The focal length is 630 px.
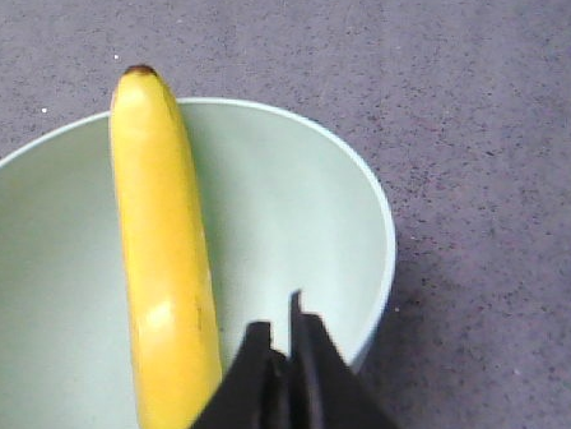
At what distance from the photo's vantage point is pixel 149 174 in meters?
0.29

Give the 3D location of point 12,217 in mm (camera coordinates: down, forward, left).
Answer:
(1, 302, 132)

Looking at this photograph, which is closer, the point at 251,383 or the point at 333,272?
the point at 251,383

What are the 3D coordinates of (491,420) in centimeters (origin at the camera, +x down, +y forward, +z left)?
(9.3, 29.2, -9.3)

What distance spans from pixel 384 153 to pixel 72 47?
30.7 centimetres

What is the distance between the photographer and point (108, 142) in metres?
0.32

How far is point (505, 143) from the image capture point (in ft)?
1.39

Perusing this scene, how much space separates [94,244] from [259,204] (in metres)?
0.09

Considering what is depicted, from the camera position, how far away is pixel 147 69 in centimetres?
29.5

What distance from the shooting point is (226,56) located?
52.6 cm

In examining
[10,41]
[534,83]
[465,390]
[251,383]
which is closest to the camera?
[251,383]

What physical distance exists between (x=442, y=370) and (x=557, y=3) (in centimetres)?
38.3

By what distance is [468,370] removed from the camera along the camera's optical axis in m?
0.31

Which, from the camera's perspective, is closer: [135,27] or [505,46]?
[505,46]

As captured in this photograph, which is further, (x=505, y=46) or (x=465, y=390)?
(x=505, y=46)

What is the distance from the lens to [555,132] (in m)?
0.43

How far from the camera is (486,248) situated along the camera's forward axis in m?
0.36

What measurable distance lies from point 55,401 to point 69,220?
0.09 meters

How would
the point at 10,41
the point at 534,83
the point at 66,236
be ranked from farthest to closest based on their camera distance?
the point at 10,41, the point at 534,83, the point at 66,236

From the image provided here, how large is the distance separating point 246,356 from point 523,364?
0.25m

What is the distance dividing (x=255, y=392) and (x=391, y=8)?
1.734 ft

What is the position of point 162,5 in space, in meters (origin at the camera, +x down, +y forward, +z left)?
(-0.201, 0.598, 0.118)

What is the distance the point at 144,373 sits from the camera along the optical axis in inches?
10.76
